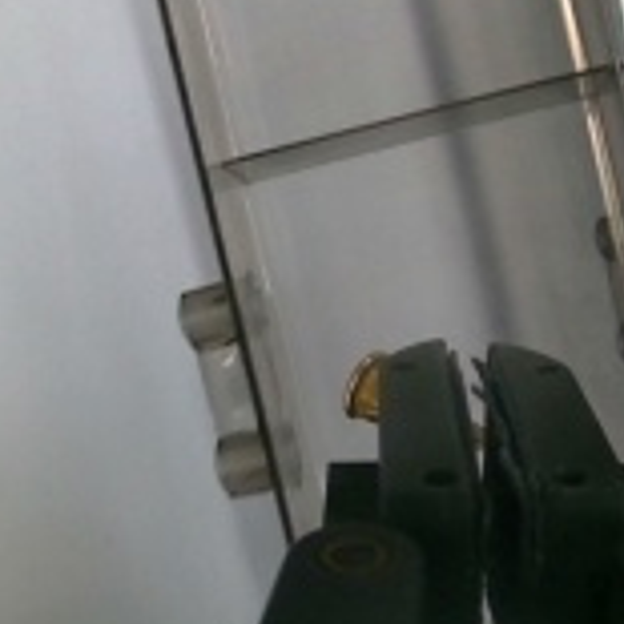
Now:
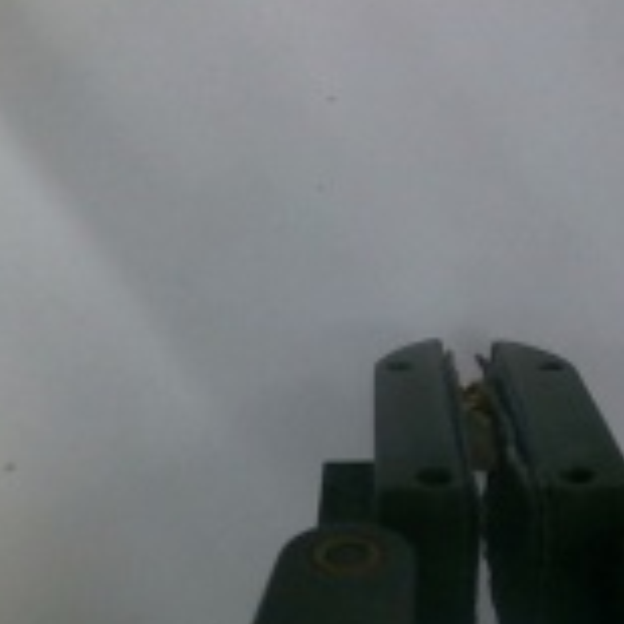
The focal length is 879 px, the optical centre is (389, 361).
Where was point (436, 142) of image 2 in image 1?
out of view
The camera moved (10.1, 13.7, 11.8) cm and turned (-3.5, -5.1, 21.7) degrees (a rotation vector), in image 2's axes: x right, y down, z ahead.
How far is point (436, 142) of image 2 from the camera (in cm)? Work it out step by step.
In image 1: out of view, so can't triangulate
Depth ≈ 11.4 cm
